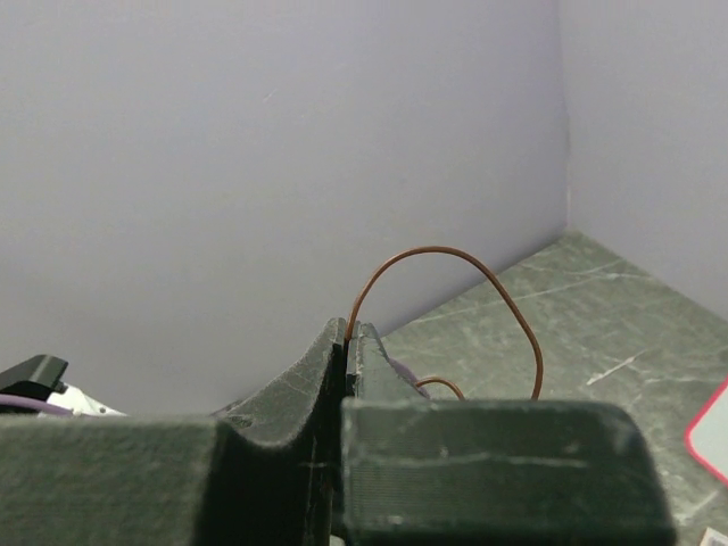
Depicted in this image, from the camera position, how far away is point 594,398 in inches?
26.47

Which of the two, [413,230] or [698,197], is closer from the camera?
[698,197]

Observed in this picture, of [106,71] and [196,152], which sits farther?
[196,152]

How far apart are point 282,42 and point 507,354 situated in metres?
0.551

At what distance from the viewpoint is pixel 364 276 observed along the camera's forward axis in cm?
82.7

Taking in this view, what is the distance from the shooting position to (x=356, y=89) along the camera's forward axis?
0.668 metres

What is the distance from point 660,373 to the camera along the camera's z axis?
26.35 inches

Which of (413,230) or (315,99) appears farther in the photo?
(413,230)

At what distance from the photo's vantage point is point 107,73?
0.549 metres

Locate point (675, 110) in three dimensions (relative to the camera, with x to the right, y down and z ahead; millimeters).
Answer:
(405, -211, 629)

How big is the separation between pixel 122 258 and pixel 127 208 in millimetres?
72

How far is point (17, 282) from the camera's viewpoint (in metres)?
0.619

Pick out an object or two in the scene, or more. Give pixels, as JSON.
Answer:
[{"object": "brown wire", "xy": [447, 250]}]

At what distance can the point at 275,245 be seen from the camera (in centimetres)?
73.4

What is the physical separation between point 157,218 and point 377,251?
33.7cm

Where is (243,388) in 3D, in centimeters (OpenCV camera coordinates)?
(-20.4, 19.7, 84.4)

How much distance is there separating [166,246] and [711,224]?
739 mm

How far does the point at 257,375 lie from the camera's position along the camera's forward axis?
2.765 ft
